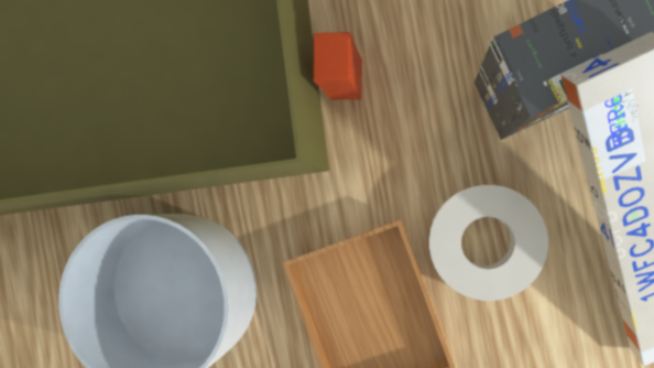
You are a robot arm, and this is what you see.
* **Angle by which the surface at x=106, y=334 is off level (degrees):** 89
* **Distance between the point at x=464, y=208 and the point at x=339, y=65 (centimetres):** 11.3
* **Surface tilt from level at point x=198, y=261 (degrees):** 0
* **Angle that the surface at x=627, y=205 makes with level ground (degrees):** 33
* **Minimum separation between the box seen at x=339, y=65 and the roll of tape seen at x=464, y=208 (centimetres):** 8.6
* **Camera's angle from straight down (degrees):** 10
